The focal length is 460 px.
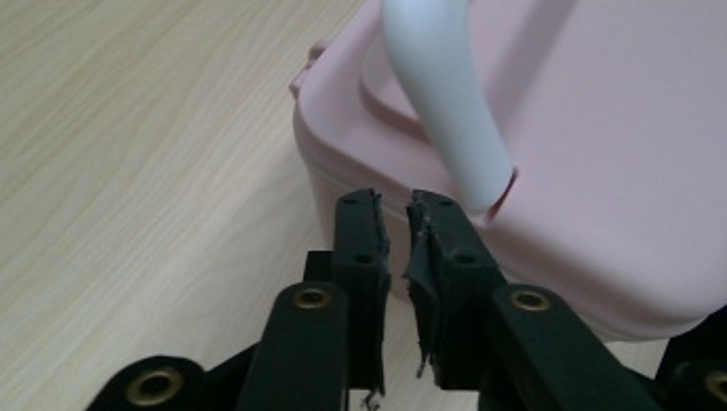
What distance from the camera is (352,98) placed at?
0.18 metres

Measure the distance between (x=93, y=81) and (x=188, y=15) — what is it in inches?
3.57

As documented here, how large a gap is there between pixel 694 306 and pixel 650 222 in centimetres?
2.9

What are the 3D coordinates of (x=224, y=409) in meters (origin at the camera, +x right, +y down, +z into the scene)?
(-0.019, 0.028, 0.062)

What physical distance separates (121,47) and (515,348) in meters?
0.39

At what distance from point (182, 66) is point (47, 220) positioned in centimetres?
14.6

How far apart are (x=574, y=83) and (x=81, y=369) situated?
0.970ft

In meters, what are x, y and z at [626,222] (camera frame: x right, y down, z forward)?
(0.086, 0.006, 0.151)

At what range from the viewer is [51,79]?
34.1cm

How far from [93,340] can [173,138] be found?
0.468ft

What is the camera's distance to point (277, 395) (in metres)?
0.05

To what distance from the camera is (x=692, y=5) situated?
0.19 metres

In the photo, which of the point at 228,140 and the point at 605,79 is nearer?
the point at 605,79

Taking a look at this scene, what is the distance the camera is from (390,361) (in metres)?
0.27

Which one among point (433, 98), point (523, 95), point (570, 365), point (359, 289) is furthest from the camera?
point (523, 95)

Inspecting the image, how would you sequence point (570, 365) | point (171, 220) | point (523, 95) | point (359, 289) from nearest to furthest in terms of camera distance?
point (570, 365) → point (359, 289) → point (523, 95) → point (171, 220)

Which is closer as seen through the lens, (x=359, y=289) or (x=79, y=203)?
(x=359, y=289)

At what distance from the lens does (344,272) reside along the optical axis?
80mm

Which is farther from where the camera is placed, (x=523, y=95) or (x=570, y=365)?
(x=523, y=95)

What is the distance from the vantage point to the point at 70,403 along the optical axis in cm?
25.4

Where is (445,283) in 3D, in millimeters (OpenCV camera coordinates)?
(14, 13, 79)

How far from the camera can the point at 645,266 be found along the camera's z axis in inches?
5.70

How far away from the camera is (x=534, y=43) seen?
180 mm
